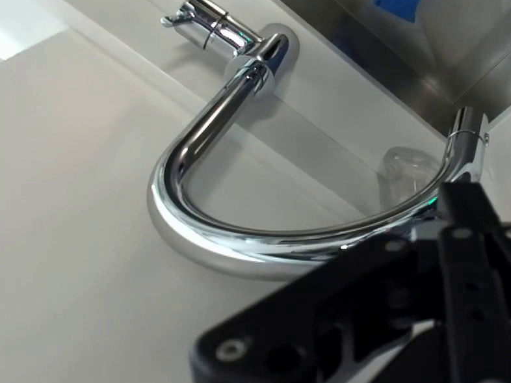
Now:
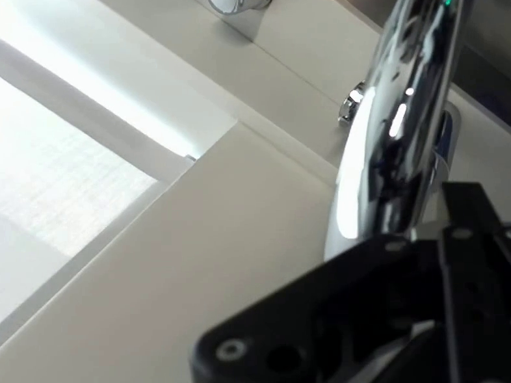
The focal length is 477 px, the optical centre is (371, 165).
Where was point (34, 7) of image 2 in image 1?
out of view
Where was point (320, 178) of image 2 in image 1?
[162, 91]
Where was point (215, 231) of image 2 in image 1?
[32, 117]
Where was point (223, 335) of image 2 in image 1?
on the gripper
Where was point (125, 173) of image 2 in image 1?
out of view
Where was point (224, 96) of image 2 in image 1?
[53, 1]
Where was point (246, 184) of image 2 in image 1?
[72, 82]
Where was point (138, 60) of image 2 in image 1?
out of view
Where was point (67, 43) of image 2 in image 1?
out of view
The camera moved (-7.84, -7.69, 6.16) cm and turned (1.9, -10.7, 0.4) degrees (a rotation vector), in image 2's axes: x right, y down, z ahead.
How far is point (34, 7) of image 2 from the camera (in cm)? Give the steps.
Same point in image 1: out of view, so can't triangulate
Estimated depth: about 46.9 cm
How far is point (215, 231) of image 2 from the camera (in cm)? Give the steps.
Same point in image 1: (32, 117)
Lens distortion: small
With the camera's turn undone = (32, 117) rotated by (-1.9, 10.7, -0.4) degrees = (152, 139)
Disparity in y = 139 - 231 = -92 px
Pixels from centre = 139 - 165 = -26 px
Depth = (focal length * move down - pixels from centre * move ahead) / disparity = (477 * (-7.69) - (-26) * 6.16) / (-92) = (-3668.13 - (-160.16)) / (-92) = -3507.97 / (-92) = 38.1 cm
